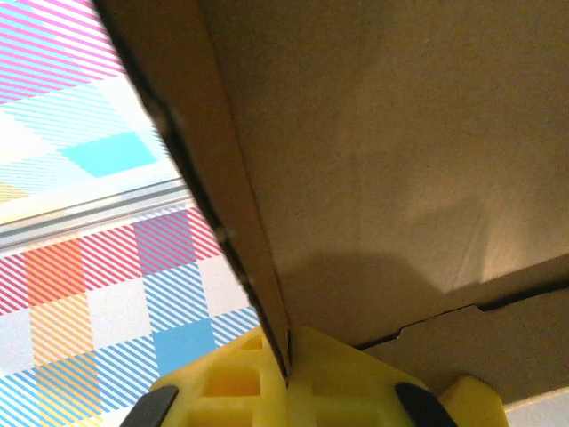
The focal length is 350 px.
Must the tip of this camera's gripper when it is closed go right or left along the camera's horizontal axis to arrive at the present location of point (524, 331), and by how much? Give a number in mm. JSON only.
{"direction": "right", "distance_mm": 104}

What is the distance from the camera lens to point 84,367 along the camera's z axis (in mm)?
503

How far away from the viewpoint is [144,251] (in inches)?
21.51

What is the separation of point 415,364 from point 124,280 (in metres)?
0.487

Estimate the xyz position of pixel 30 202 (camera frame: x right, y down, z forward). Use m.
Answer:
(-0.351, -0.017, 0.487)

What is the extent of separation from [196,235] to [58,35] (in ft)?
1.110

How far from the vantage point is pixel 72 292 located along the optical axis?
53.0 cm

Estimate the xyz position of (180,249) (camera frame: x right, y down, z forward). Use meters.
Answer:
(-0.157, 0.054, 0.547)

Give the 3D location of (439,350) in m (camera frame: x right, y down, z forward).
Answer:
(0.070, 0.060, 0.153)

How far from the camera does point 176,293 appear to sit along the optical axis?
530 millimetres

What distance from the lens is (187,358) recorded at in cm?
50.6

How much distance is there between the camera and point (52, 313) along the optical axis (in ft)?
1.714

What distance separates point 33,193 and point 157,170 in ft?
0.541

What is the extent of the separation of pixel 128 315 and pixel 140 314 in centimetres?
1.7

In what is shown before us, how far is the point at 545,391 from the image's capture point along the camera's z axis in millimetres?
140

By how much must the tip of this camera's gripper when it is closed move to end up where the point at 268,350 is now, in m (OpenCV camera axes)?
(-0.004, -0.005, -0.015)

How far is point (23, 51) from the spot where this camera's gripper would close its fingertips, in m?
0.309

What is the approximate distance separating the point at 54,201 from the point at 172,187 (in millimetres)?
169

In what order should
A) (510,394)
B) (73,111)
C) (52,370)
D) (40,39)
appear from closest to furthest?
(510,394), (40,39), (73,111), (52,370)

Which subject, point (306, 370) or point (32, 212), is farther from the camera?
point (32, 212)

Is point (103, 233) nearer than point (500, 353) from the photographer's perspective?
No

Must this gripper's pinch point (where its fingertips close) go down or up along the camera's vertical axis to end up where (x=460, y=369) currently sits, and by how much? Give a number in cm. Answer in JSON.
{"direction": "down", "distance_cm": 3.2}

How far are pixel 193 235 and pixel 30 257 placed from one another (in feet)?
0.842

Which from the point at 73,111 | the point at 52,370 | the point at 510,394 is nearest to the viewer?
the point at 510,394

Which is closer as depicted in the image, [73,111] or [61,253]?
[73,111]

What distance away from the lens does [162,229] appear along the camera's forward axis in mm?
556

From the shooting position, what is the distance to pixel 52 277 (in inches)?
21.10
